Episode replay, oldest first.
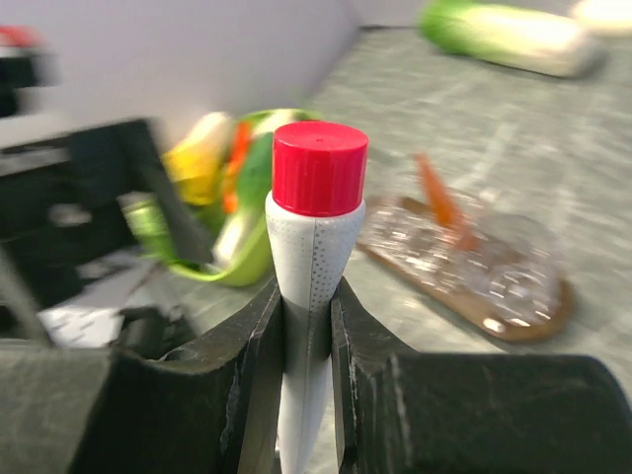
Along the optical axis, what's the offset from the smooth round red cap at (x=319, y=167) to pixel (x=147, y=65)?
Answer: 60.0 centimetres
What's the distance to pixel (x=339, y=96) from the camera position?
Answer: 82.0 centimetres
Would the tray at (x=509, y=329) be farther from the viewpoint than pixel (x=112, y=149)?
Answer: yes
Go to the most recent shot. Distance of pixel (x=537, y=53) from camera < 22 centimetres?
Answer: no
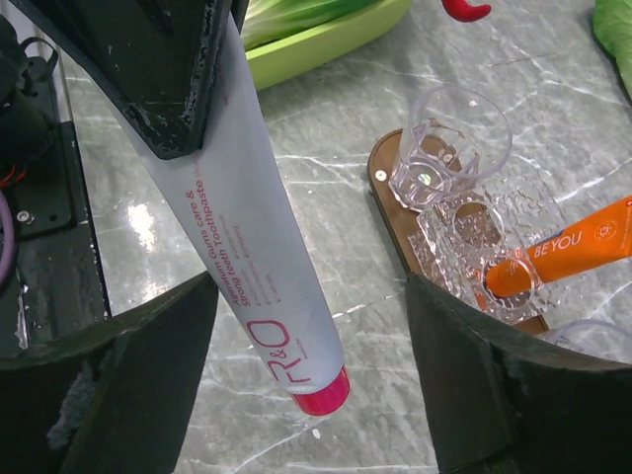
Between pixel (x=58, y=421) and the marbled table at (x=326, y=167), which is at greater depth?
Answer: the marbled table at (x=326, y=167)
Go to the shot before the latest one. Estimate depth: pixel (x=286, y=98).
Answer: 88.6 centimetres
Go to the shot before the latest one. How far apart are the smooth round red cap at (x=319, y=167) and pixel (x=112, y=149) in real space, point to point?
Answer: 22.0 centimetres
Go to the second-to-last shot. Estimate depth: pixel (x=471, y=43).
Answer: 61.4 centimetres
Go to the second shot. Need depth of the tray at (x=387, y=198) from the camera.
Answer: 37.2 centimetres
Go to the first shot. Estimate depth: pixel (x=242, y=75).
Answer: 80.5 centimetres
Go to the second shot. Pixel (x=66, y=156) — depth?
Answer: 37.5 centimetres
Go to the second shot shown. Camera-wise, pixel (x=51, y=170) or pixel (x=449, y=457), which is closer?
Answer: pixel (x=449, y=457)
